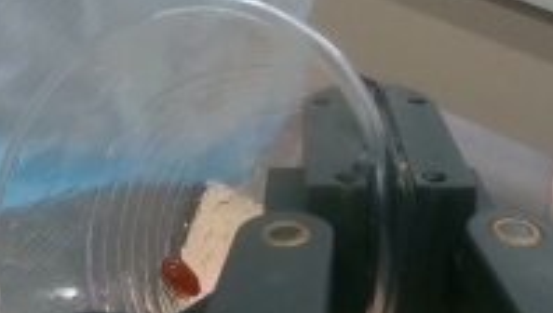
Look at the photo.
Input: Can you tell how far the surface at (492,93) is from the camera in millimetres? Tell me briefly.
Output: Estimated at 1505 mm.
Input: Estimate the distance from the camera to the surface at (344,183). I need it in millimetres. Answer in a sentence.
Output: That's 81 mm.
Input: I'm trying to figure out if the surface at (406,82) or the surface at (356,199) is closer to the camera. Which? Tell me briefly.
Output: The surface at (356,199).
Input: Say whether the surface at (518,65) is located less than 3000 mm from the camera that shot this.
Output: Yes
